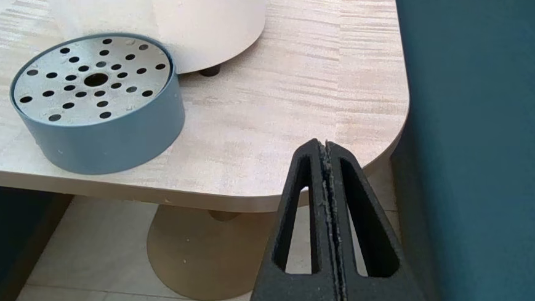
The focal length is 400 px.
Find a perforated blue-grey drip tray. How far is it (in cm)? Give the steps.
Location: (96, 98)
Edges: (27, 127), (177, 80)
Span in the image = sqrt((177 - 27)**2 + (127 - 80)**2) = 157 px
Actual span ~ 11.0 cm
Depth = focal length * actual span / span in the image = 400 * 11.0 / 157 = 28.0 cm
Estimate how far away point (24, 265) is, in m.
0.976
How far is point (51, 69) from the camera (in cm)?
31.1
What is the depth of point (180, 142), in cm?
32.7
